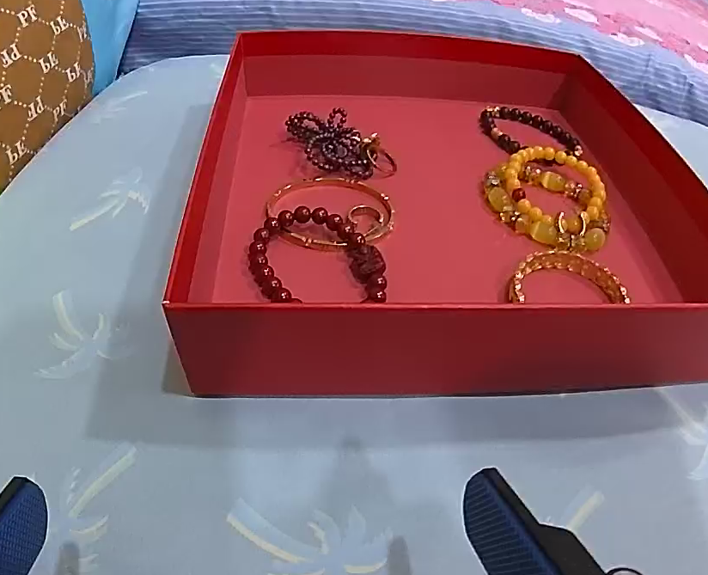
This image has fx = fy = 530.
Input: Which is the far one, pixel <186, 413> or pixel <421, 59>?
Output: pixel <421, 59>
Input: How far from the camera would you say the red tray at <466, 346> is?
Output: approx. 165 mm
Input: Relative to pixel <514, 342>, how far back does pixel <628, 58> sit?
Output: approx. 247 mm
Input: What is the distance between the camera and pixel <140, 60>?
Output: approx. 464 mm
